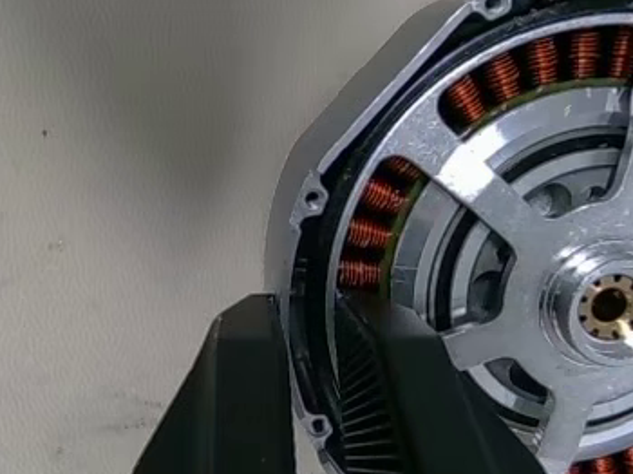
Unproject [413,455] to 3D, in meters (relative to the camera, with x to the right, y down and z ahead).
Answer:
(0.008, 0.019, 0.064)

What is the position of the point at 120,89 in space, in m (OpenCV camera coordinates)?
(-0.030, -0.023, 0.106)

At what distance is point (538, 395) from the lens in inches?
4.25

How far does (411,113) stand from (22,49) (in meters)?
0.057

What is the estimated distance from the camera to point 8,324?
0.347 ft

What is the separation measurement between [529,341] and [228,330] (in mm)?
46

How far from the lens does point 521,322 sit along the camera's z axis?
10.1cm

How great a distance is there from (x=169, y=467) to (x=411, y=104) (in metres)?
0.056

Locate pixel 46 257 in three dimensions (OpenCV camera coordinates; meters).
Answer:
(-0.042, 0.003, 0.106)

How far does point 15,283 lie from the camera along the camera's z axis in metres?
0.105

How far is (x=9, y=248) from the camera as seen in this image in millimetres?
104

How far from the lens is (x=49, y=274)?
107mm

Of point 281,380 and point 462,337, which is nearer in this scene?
point 281,380

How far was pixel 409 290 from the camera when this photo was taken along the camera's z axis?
103 millimetres

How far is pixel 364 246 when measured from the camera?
0.102 m

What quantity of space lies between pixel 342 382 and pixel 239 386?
0.024m

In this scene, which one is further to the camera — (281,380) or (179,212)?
(179,212)

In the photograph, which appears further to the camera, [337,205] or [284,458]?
[337,205]

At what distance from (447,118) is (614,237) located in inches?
1.08

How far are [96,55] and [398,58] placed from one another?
0.044 meters

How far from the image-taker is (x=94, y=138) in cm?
10.6
